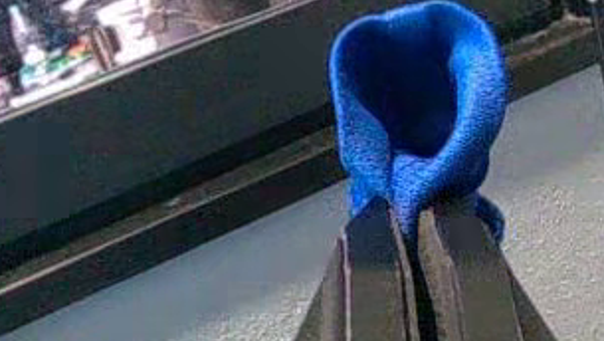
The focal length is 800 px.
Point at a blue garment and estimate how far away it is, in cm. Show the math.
Position in the image: (420, 110)
Edges: (335, 128), (506, 108)
Apparent size = √((506 - 335)² + (128 - 108)²) = 172 px
Physical size ≈ 2.4 cm
Distance from the camera = focal length · physical size / apparent size = 800 · 2.4 / 172 = 11.2 cm
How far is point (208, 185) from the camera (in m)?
0.52
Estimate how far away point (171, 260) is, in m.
0.51
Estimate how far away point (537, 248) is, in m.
0.60
